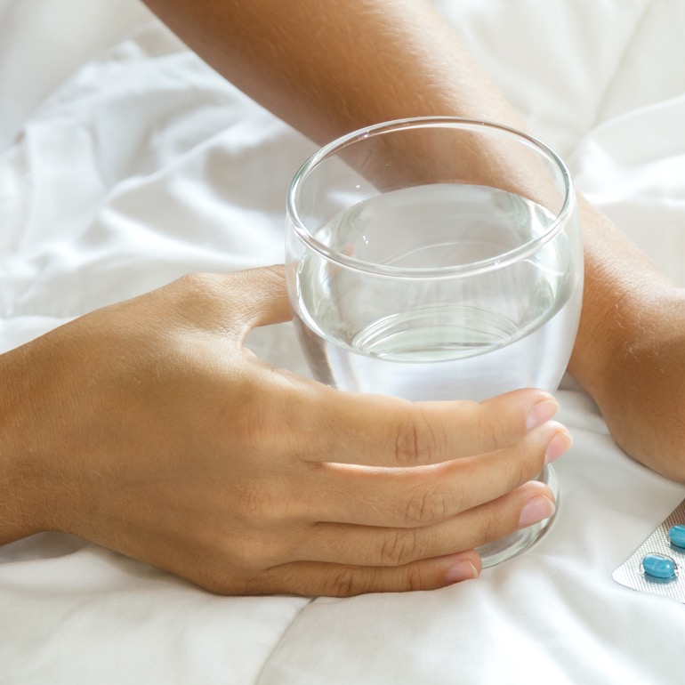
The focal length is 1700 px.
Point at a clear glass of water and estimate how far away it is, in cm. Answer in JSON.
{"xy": [437, 268], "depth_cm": 43.6}
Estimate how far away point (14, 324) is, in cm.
58.5
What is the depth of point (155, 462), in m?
0.474
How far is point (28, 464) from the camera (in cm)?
49.3
